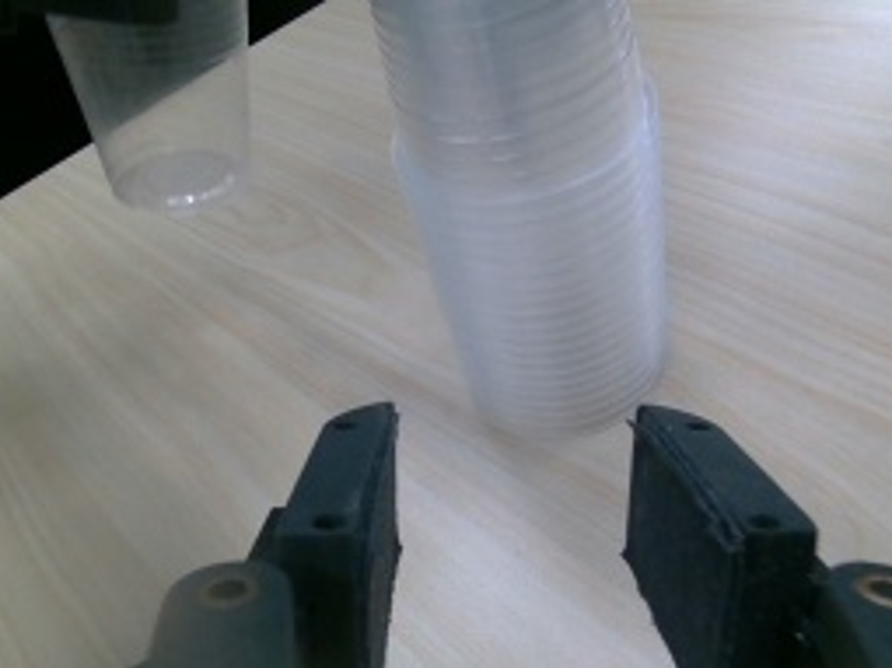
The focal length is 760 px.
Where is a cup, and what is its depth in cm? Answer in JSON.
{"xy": [155, 75], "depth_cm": 21.1}
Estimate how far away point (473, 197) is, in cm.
18.6
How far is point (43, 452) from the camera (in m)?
0.303
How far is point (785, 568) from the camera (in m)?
0.075
